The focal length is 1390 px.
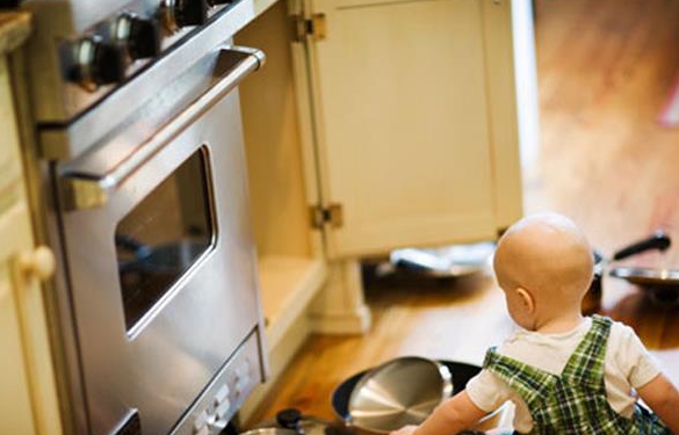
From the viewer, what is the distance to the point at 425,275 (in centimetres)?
330

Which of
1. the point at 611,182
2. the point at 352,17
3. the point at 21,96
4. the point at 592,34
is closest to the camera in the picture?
the point at 21,96

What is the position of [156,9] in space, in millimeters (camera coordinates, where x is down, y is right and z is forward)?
(-305, -270, 2040)

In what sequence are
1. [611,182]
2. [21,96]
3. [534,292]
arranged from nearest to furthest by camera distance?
[21,96], [534,292], [611,182]

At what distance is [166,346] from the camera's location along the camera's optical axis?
85.0 inches

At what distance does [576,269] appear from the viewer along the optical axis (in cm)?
210

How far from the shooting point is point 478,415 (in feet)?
7.20

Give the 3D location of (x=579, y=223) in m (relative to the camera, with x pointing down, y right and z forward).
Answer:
(0.01, 0.60, 3.48)

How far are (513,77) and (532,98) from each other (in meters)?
0.99

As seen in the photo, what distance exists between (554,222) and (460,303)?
1.10 meters

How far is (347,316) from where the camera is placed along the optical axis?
3.13 m

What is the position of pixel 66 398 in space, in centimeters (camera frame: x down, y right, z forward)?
(25, -38, 192)

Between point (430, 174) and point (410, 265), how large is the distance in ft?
1.18

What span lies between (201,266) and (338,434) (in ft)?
1.64

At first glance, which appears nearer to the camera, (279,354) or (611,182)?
(279,354)

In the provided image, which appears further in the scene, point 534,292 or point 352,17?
point 352,17

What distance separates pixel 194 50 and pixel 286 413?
29.8 inches

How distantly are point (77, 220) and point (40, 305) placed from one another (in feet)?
0.41

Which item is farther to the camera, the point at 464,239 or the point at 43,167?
the point at 464,239

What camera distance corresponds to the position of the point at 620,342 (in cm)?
216

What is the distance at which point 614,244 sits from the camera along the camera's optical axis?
3.35 meters

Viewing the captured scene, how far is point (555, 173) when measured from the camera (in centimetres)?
382

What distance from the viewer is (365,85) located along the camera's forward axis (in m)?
2.89
